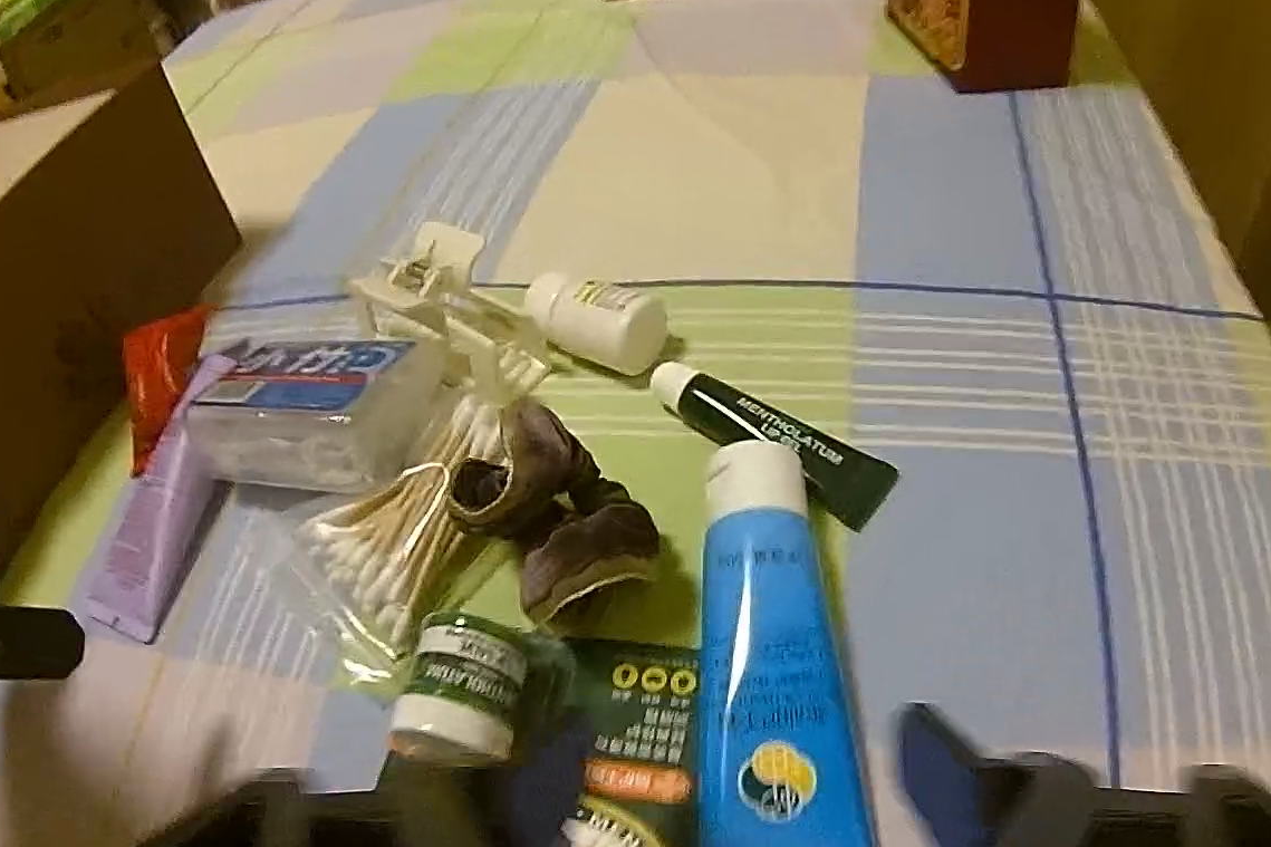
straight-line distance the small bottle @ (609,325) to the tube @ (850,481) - 4 in
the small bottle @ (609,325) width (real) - 1 in
